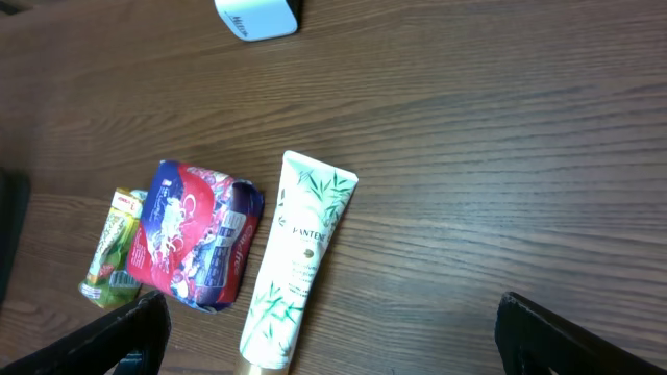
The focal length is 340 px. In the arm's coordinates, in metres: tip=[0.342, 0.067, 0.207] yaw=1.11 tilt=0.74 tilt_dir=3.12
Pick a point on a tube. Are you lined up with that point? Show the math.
Tube: at (316, 189)
Going straight down, the gripper lands at: (421, 279)
Offset right in the picture ≈ -0.083 m
Offset up in the picture ≈ 0.078 m
Picture right, in the arm's axes = (cos(yaw), sin(yaw)) = (cos(1.11), sin(1.11)) = (0.445, 0.896)
Picture up, in the arm's axes = (-sin(yaw), cos(yaw)) = (-0.896, 0.445)
Move = offset right × picture right + offset up × picture up = -0.083 × (0.445, 0.896) + 0.078 × (-0.896, 0.445) = (-0.107, -0.040) m
Goal = tip + move = (0.342, 0.067) + (-0.107, -0.040) = (0.235, 0.027) m
Length of the move = √((-0.107)² + (-0.040)²) = 0.114 m
Lined up (within 0.02 m)? 0.114 ≥ 0.02, so no
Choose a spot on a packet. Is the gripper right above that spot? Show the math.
Packet: at (109, 286)
Going straight down, the gripper lands at: (421, 279)
Offset right in the picture ≈ -0.338 m
Offset up in the picture ≈ -0.016 m
Picture right, in the arm's axes = (cos(yaw), sin(yaw)) = (cos(1.11), sin(1.11)) = (0.445, 0.896)
Picture up, in the arm's axes = (-sin(yaw), cos(yaw)) = (-0.896, 0.445)
Move = offset right × picture right + offset up × picture up = -0.338 × (0.445, 0.896) + (-0.016) × (-0.896, 0.445) = (-0.136, -0.310) m
Goal = tip + move = (0.342, 0.067) + (-0.136, -0.310) = (0.206, -0.243) m
Length of the move = √((-0.136)² + (-0.310)²) = 0.339 m
Lined up (within 0.02 m)? 0.339 ≥ 0.02, so no
